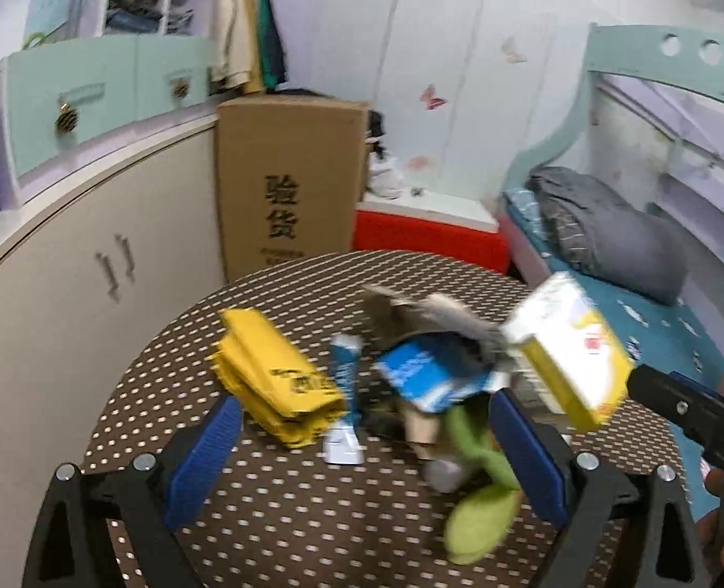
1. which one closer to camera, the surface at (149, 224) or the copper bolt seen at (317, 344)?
not in frame
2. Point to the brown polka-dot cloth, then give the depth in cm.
(284, 555), 13 cm
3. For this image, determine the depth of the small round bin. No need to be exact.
not found
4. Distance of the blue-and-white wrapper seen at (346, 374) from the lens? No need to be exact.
roughly 23 cm
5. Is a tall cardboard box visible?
yes
